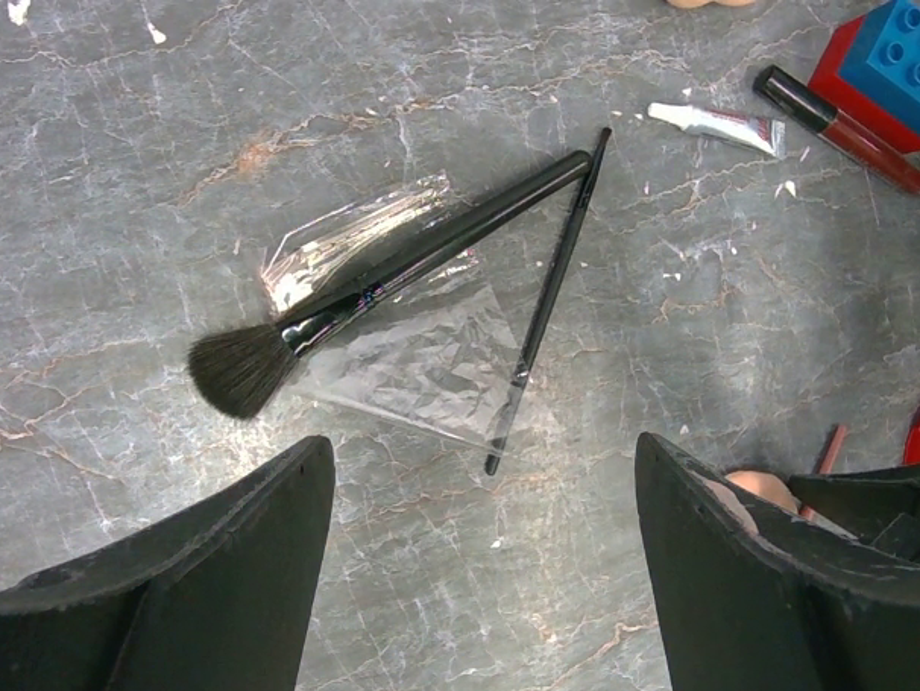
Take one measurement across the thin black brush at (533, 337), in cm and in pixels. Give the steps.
Physical size ≈ 16.6 cm
Opposite edges: (487, 474), (606, 128)
Size in pixels = √((606 - 487)² + (474 - 128)²) = 366 px
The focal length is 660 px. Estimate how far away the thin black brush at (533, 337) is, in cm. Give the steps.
Distance from the camera = focal length × physical size / size in pixels = 660 × 16.6 / 366 = 29.9 cm
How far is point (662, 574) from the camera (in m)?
0.123
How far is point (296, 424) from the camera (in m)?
0.284
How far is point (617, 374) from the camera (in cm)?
31.1
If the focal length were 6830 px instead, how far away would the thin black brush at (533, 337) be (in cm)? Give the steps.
Distance from the camera = focal length × physical size / size in pixels = 6830 × 16.6 / 366 = 309.8 cm
